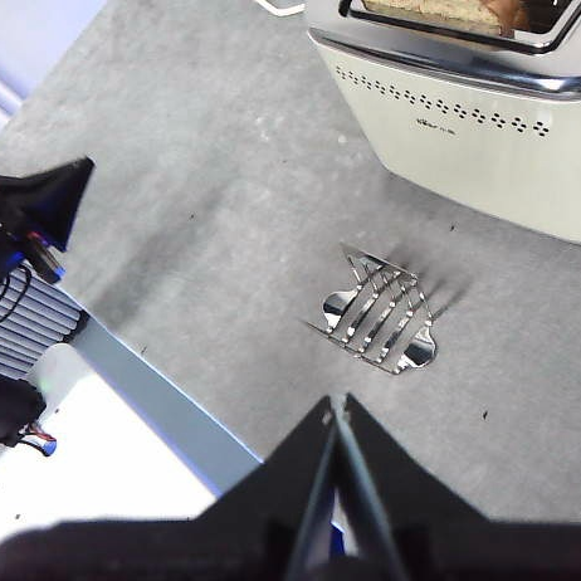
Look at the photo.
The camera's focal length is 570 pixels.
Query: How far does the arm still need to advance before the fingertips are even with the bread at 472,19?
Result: 0.254 meters.
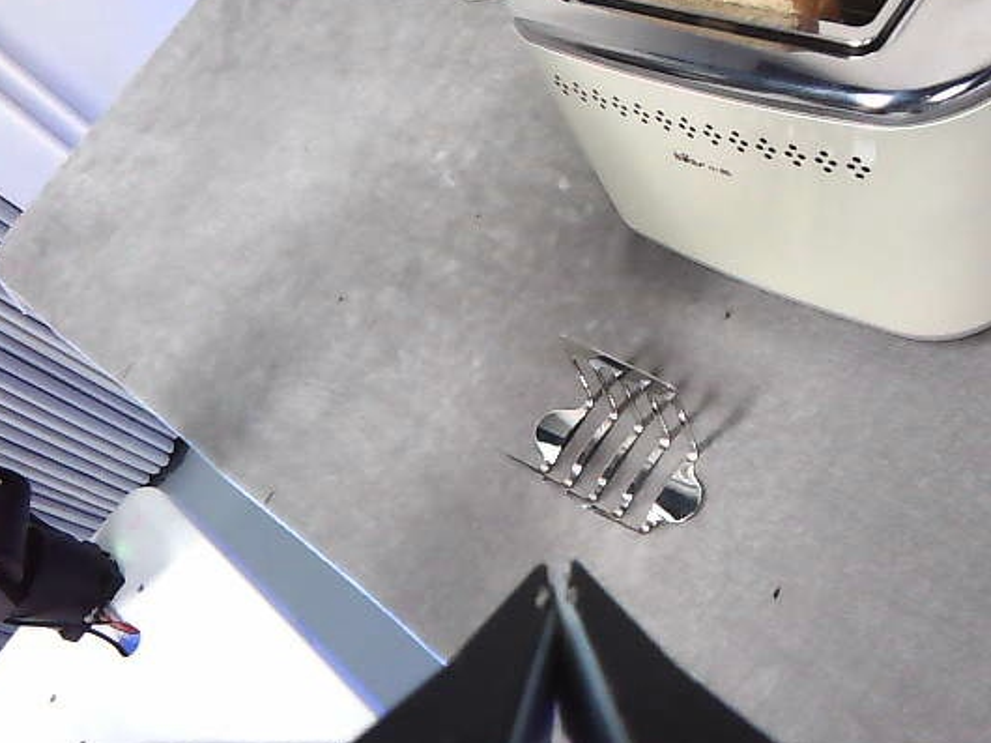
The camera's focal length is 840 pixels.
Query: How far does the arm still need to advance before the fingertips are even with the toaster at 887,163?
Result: 0.222 meters.
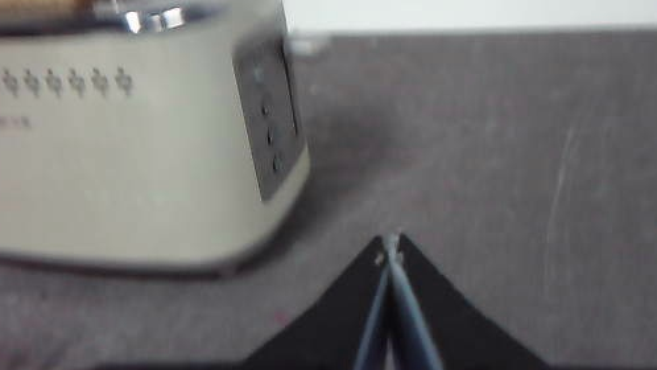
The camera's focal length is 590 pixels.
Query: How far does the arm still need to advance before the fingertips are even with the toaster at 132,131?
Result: 0.200 meters.
